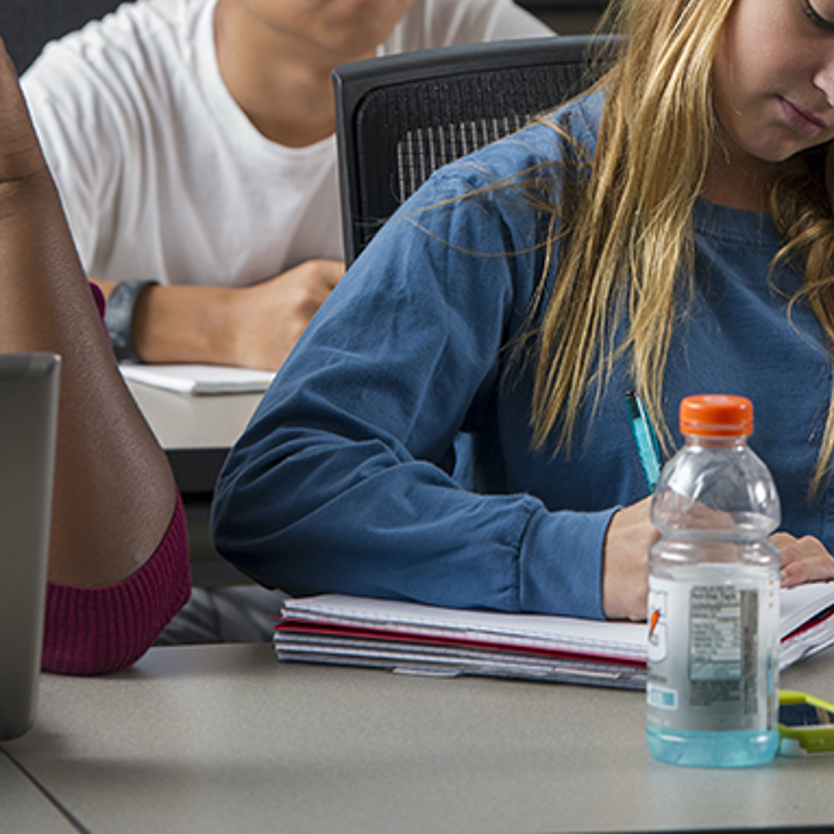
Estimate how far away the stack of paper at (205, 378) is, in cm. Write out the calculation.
Endpoints: (121, 374), (274, 376)
Real span ~ 10.1 cm
Span in pixels = sqrt((274 - 121)**2 + (376 - 374)**2) = 153 px
Focal length ~ 6100 px
Depth = focal length * real span / span in pixels = 6100 * 10.1 / 153 = 402.7 cm
